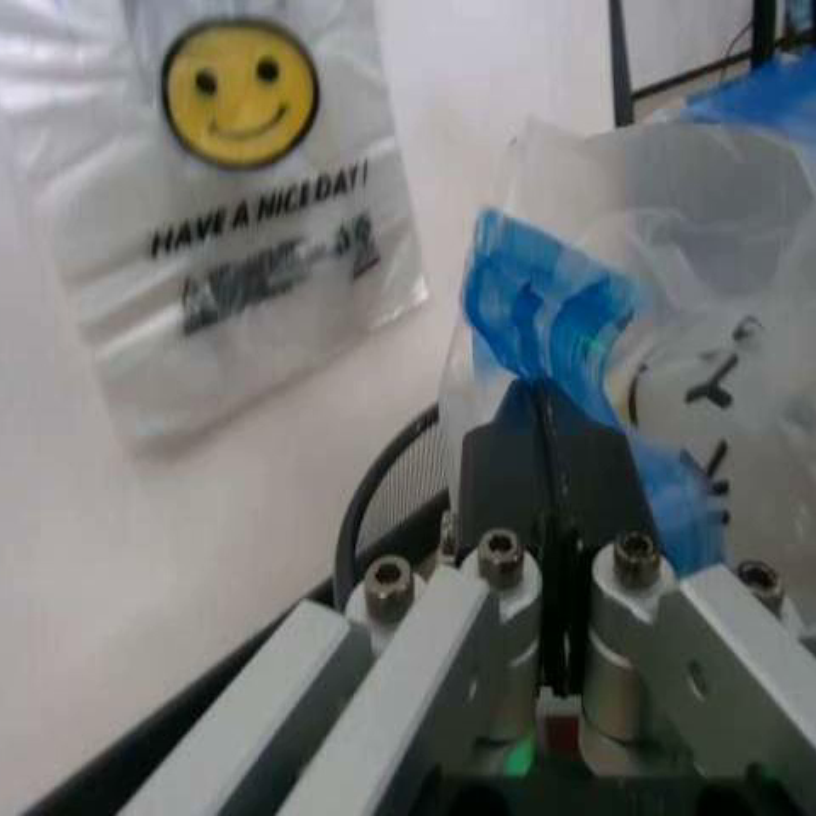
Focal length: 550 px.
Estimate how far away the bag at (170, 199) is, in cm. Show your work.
Real size ≈ 29.5 cm
Edges: (41, 224), (400, 155)
Size in pixels = √((400 - 41)² + (224 - 155)²) = 366 px
Depth = focal length × real size / size in pixels = 550 × 29.5 / 366 = 44.3 cm
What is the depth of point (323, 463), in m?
0.563
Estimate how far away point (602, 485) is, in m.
0.099
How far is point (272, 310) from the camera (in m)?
0.491
